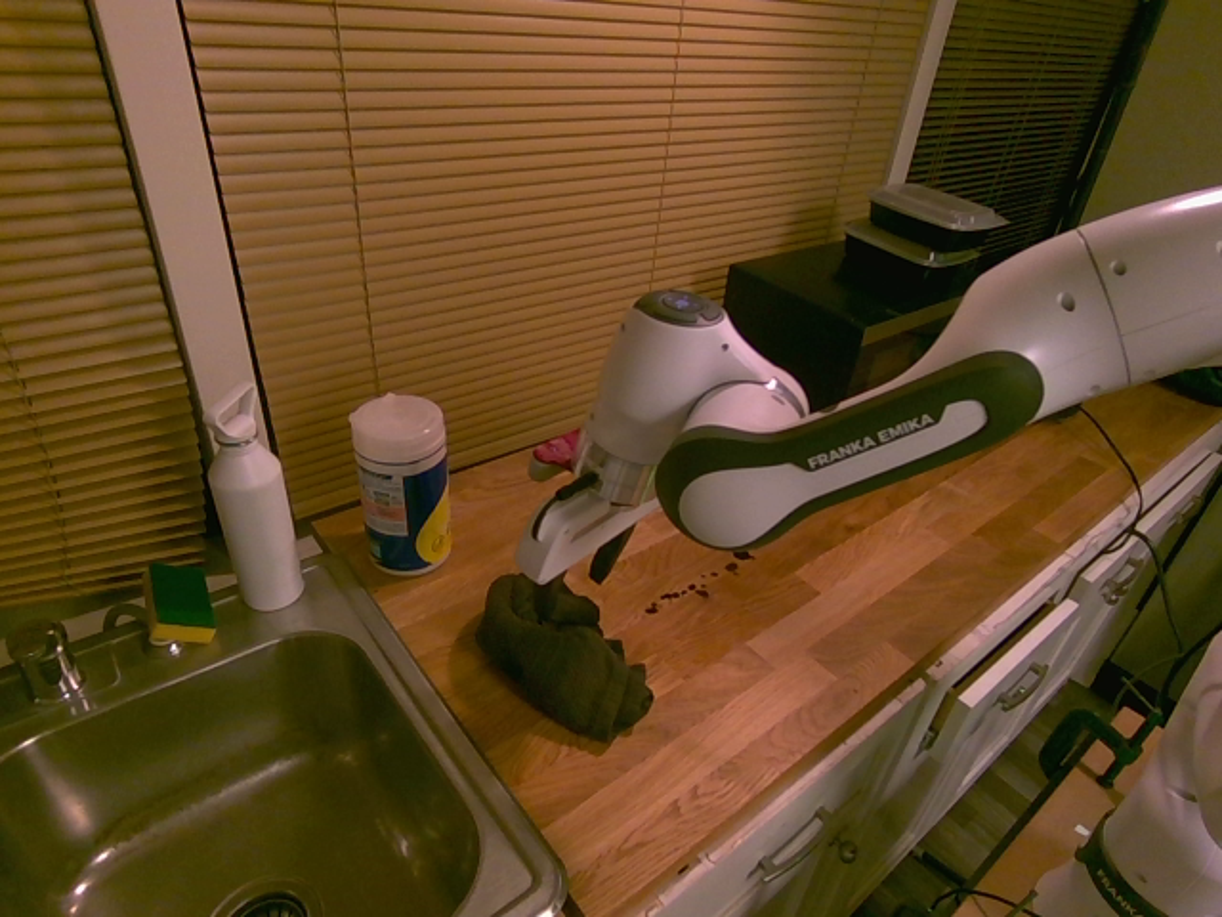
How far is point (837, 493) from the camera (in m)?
0.52
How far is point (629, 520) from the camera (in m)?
0.74
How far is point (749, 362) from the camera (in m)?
0.60
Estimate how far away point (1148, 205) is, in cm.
46.9
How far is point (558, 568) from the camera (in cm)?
67.3
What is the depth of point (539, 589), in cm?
74.2
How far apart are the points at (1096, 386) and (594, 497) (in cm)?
37.9
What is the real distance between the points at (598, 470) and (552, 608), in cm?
17.2
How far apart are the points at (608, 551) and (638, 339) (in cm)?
28.9
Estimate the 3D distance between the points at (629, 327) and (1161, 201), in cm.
35.1
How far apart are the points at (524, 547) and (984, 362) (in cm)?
38.5
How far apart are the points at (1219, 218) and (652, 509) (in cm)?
49.5
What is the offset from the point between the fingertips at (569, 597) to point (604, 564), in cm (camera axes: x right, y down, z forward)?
3.6, -3.3, 1.1
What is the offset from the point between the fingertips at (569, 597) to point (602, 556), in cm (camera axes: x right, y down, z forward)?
3.4, -4.1, 0.9
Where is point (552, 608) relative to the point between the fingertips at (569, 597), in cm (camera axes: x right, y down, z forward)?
-1.4, 0.1, -5.5
